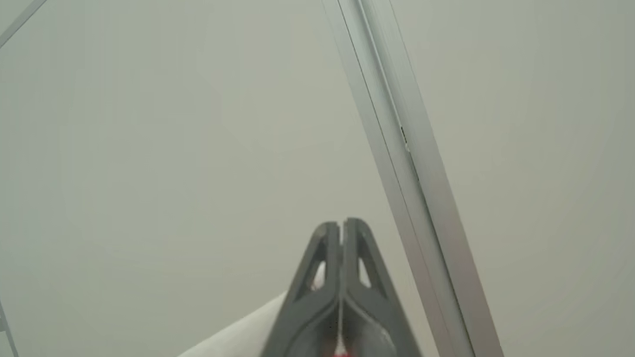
> If I'm looking through this camera, how far away is point [534, 199]? Use a full sentence.
The estimated depth of point [534, 199] from the camera is 39.8 centimeters.
> quick check: point [393, 15] or point [117, 156] closer to cam? Use a full sentence.
Between point [117, 156] and point [393, 15], the nearer to the camera turns out to be point [393, 15].
> Who's closer to the camera, point [278, 77] or point [209, 233]? Use a full sentence.
When point [278, 77] and point [209, 233] are compared by distance to the camera, the closer is point [278, 77].
> Are the camera and point [212, 178] separated by more than 100 centimeters? (Y/N)
N
